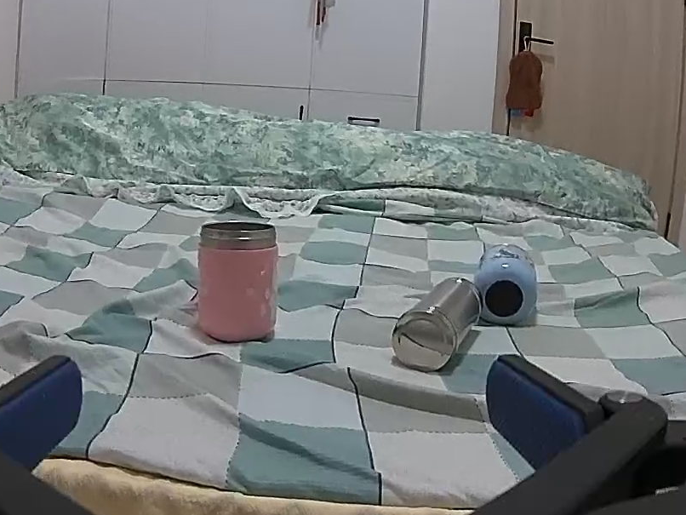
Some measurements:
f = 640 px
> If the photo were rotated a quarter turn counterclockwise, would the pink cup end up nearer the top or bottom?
bottom
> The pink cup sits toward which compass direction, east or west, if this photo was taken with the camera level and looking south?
east
